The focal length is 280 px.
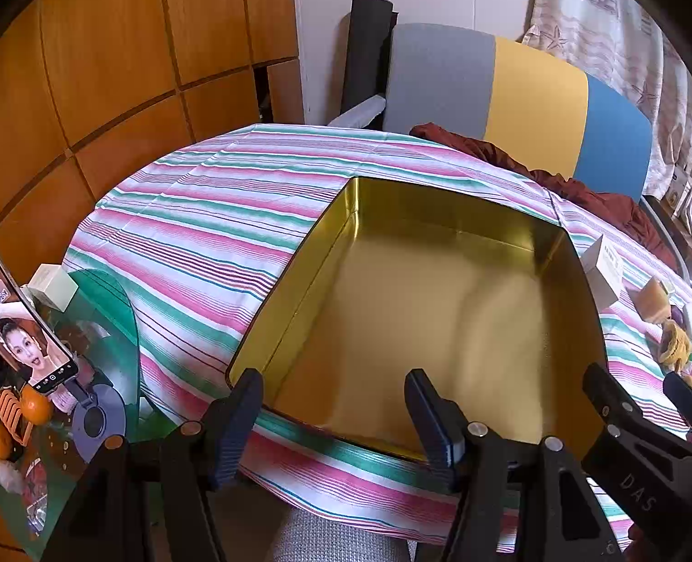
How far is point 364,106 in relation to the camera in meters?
0.775

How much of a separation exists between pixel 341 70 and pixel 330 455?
1.435m

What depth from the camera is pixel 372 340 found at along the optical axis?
0.227m

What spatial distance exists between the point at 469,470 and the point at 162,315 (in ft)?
0.939

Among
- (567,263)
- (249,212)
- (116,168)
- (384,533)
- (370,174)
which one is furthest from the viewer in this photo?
(116,168)

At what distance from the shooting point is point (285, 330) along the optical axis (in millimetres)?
223

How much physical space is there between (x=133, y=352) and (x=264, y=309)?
16.8 centimetres

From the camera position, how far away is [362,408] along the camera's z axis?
0.189 metres

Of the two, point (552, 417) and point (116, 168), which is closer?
point (552, 417)

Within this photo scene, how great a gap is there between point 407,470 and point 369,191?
0.940ft

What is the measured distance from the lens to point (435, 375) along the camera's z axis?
204mm

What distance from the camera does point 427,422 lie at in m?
0.082

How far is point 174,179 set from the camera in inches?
17.79

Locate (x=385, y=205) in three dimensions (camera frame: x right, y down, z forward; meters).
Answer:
(0.048, -0.091, 0.328)

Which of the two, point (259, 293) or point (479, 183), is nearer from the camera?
point (259, 293)

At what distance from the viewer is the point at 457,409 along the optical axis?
8.1 cm

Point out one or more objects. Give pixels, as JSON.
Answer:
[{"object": "stand", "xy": [99, 423]}]

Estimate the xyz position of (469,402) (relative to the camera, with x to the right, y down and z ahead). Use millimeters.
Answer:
(96, 92, 187)
